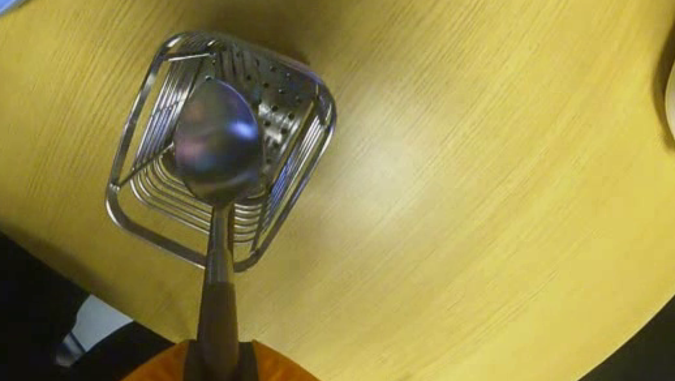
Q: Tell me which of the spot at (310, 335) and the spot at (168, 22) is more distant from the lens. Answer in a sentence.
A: Comparing the spot at (310, 335) with the spot at (168, 22), the object at greater depth is the spot at (310, 335).
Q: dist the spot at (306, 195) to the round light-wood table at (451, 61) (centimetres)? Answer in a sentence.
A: The distance from the spot at (306, 195) to the round light-wood table at (451, 61) is 13.9 cm.
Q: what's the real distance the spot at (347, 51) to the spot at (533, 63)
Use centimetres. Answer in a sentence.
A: The spot at (533, 63) lies at a distance from the spot at (347, 51) of about 13.5 cm.
